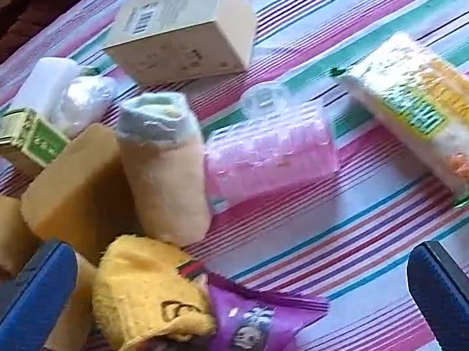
If the rolled beige sock near (163,171) is to end up where the pink plastic roll is now, must it go right or left in the camera view?
(1) right
(2) left
(1)
Someone told to hand over the right one of the pink plastic roll and the snack packet near (435,110), as seen in this photo, gives the pink plastic roll. Was that wrong?
(1) no
(2) yes
(2)
